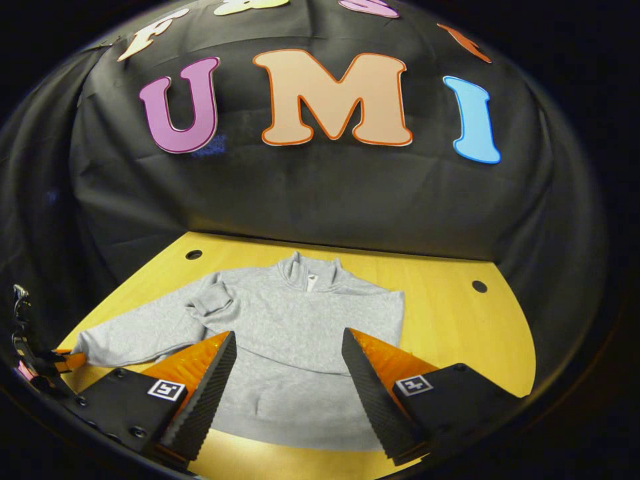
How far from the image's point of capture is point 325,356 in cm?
29.8

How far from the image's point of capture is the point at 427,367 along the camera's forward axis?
8.5 cm

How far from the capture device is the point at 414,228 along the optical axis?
559mm

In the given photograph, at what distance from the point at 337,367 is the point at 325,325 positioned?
101 mm

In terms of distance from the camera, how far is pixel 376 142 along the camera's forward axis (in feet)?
1.523

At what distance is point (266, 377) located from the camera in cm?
25.2

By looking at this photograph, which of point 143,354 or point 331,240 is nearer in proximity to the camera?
point 143,354

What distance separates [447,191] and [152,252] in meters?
0.998

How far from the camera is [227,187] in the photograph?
1.712 feet

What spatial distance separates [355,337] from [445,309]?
1.288ft

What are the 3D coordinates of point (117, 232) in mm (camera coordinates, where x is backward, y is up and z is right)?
(-520, 40, -730)

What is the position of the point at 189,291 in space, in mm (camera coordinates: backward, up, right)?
(-409, -133, -295)

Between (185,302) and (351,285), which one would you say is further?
(351,285)

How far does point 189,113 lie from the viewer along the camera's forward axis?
382mm

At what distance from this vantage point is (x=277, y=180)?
52.4 centimetres

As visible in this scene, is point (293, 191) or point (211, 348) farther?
point (293, 191)

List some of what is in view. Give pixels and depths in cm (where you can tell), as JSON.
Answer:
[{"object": "yellow wooden table", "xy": [461, 333]}, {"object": "grey sweatshirt", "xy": [287, 327], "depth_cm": 34.8}]

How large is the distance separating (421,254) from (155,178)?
82.8 cm
